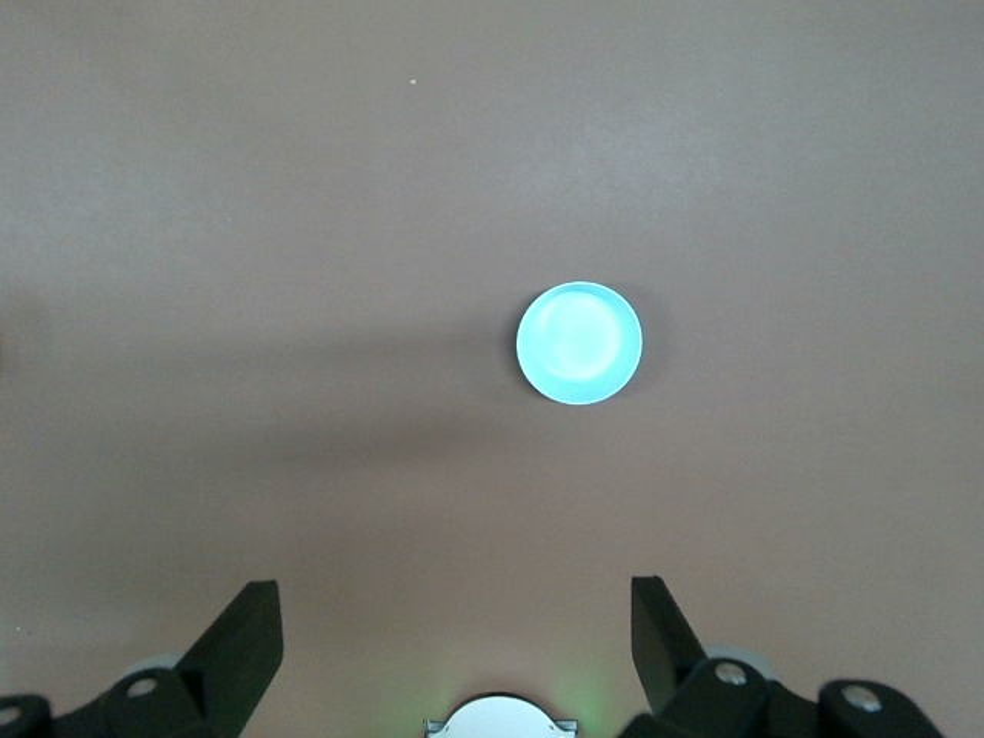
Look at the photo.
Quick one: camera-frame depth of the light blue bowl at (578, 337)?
61.4 centimetres
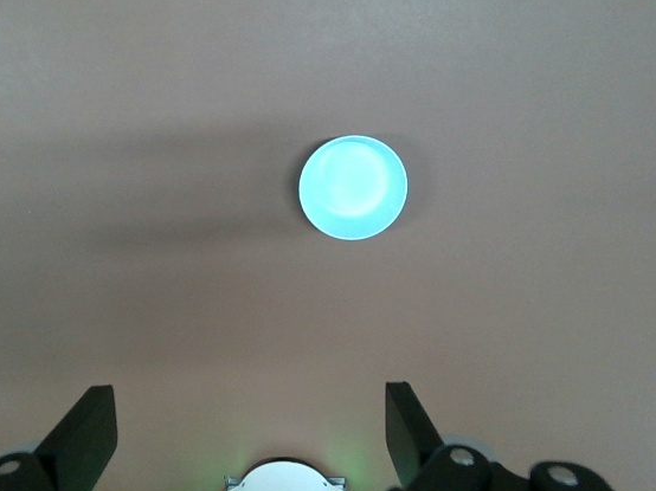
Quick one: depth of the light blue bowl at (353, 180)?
55.1 centimetres
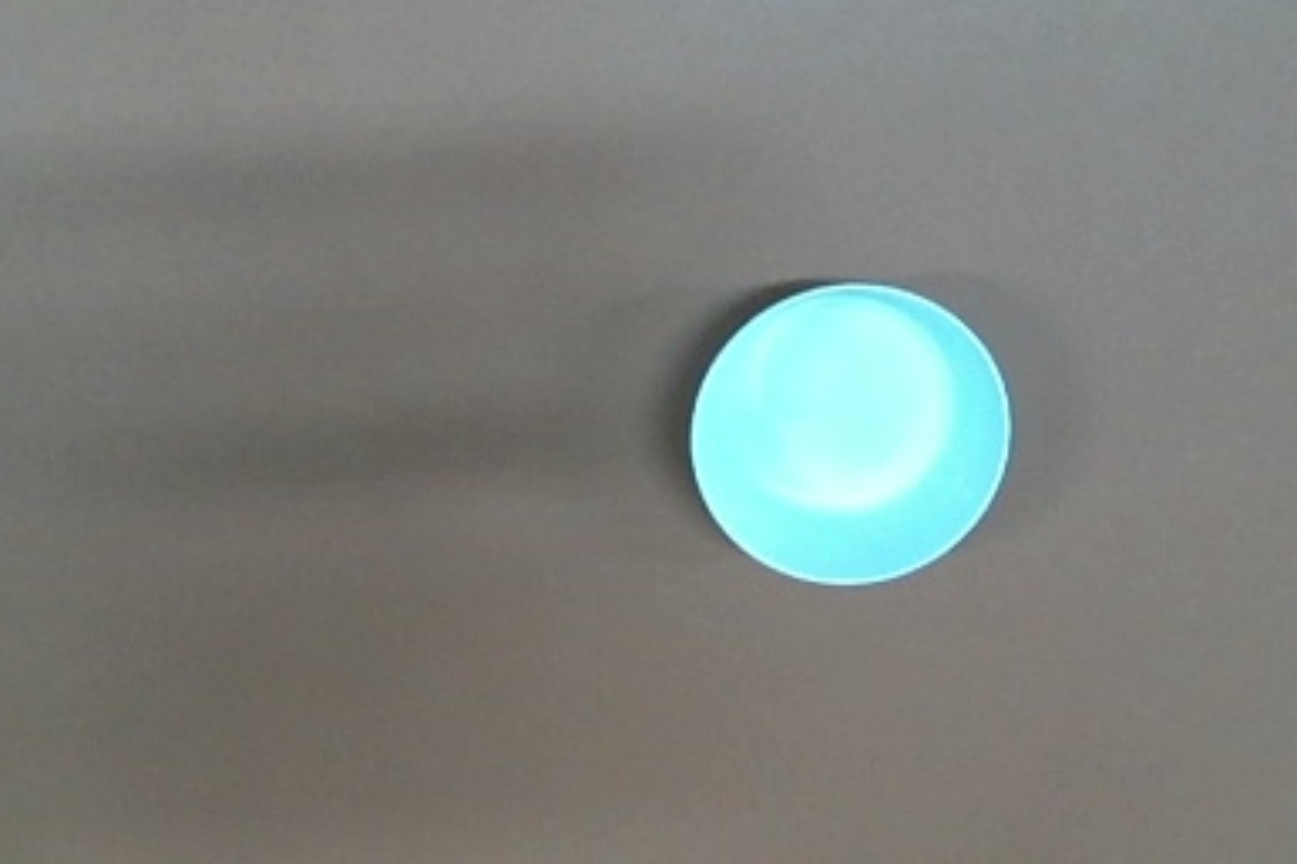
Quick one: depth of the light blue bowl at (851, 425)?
53.6 centimetres
